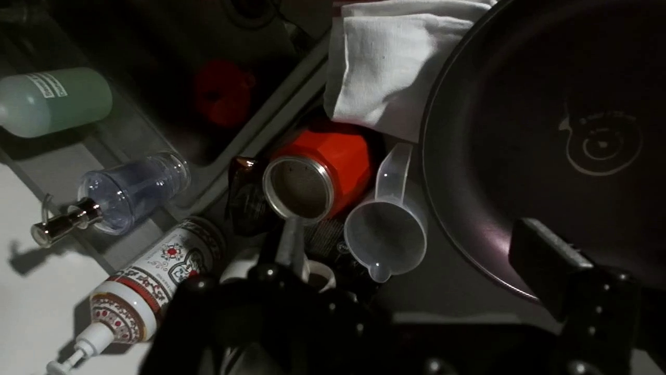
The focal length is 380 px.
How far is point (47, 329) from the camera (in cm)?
53.8
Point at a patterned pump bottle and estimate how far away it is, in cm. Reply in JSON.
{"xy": [161, 265], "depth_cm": 49.7}
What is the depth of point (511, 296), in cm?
44.2
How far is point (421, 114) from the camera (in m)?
0.365
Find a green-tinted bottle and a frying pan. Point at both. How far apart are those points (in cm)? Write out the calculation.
Green-tinted bottle: pixel (68, 101), depth ≈ 51.9 cm
Frying pan: pixel (521, 103), depth ≈ 34.9 cm
Difference in the image plane ≈ 53.3 cm
Depth difference = 51.9 − 34.9 = 17.0 cm
Straight-line distance = √(difference in the image plane² + depth difference²) = √(53.3² + 17.0²) = 55.9 cm
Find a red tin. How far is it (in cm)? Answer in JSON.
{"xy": [340, 164], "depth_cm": 34.5}
